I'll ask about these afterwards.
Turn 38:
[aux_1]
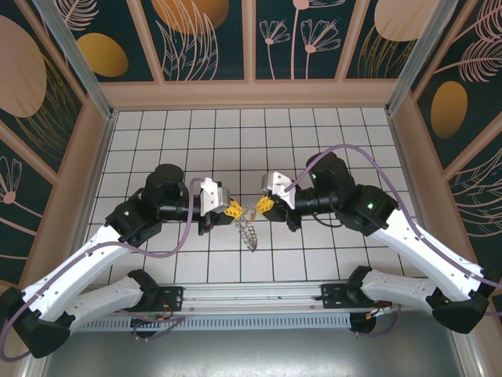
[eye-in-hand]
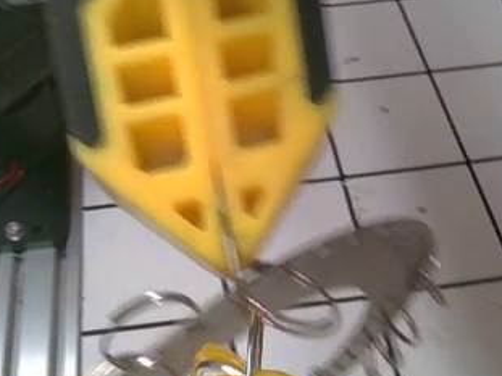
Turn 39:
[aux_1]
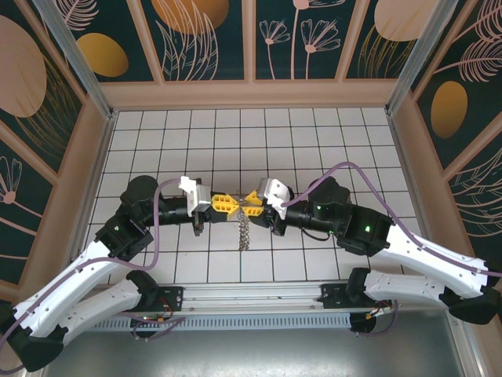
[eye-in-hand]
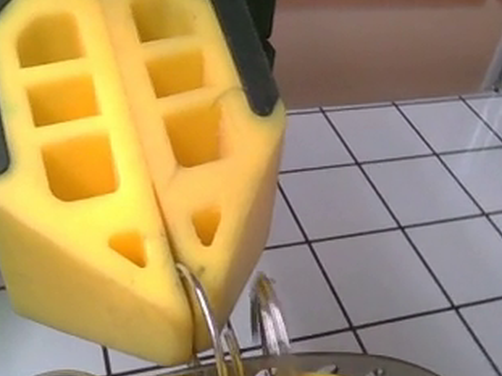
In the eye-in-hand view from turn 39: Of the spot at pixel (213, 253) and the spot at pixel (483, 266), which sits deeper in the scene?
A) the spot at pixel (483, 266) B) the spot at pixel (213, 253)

A

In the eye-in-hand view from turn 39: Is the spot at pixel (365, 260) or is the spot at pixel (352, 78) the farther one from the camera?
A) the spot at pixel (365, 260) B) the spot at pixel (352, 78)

B

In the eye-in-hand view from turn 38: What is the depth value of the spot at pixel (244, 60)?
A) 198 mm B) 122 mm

B

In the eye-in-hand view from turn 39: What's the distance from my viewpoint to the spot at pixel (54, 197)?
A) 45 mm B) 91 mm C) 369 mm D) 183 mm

B

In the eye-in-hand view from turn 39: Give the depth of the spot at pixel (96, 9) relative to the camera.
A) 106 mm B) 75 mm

A

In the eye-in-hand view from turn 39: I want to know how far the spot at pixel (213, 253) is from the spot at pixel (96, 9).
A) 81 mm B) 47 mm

B

